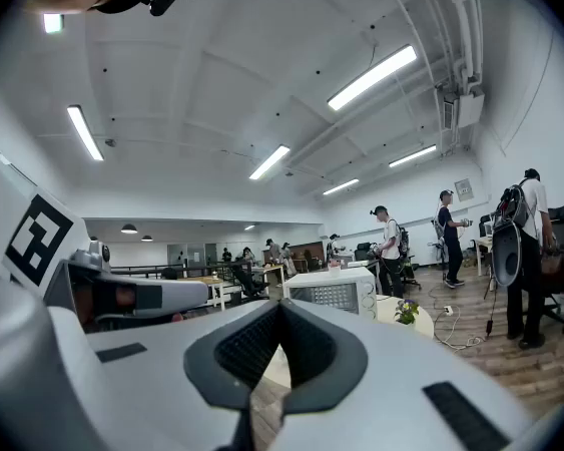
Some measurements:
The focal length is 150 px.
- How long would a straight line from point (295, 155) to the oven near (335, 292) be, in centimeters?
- About 343 centimeters.
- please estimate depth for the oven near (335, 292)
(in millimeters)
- The camera is 837 millimeters from the oven near (335, 292).
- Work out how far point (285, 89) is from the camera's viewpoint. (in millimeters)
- Depth: 1968 millimeters.
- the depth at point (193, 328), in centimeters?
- Estimated at 6 centimeters.
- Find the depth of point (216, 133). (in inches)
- Roughly 105 inches.
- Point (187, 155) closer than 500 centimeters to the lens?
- yes
